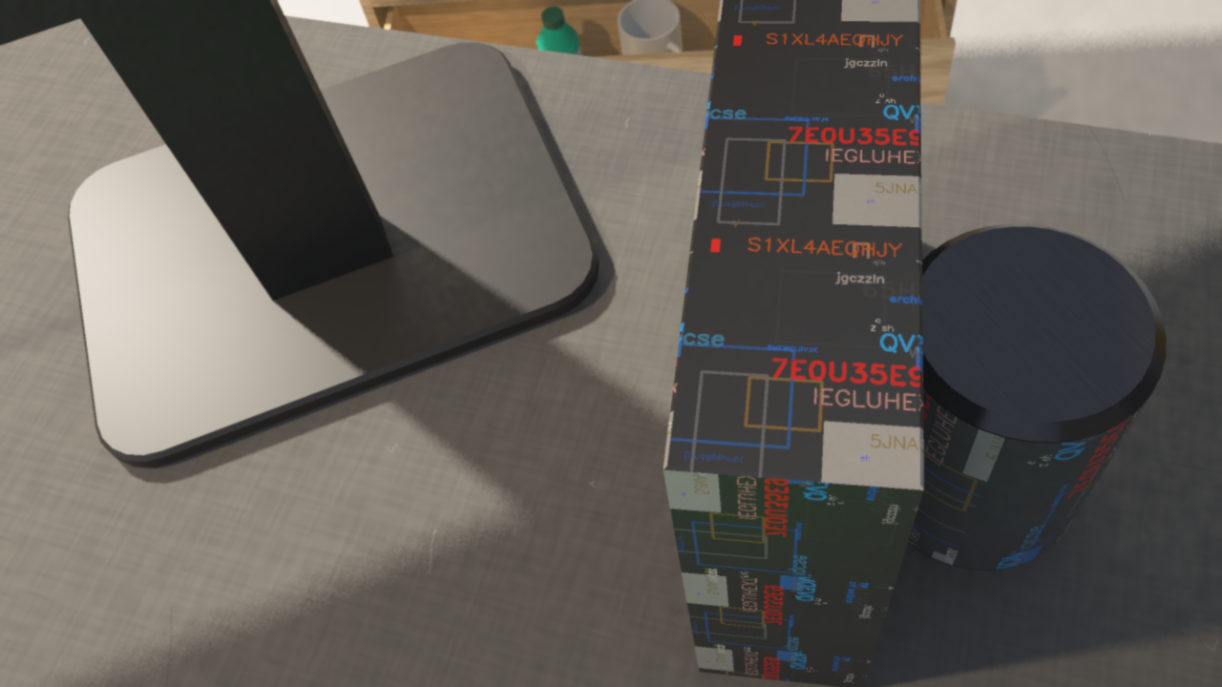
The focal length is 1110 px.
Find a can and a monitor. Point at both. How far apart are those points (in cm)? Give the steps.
Can: at (1025, 386), depth ~ 30.7 cm
Monitor: at (300, 222), depth ~ 44.7 cm
Gap in the image plane ~ 24.7 cm
Depth gap = 44.7 - 30.7 = 14.0 cm
Distance = sqrt(gap in the image plane**2 + depth gap**2) = sqrt(24.7**2 + 14.0**2) = 28.4 cm
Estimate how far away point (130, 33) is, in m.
0.354
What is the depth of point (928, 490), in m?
0.356
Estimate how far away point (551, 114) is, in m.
0.529
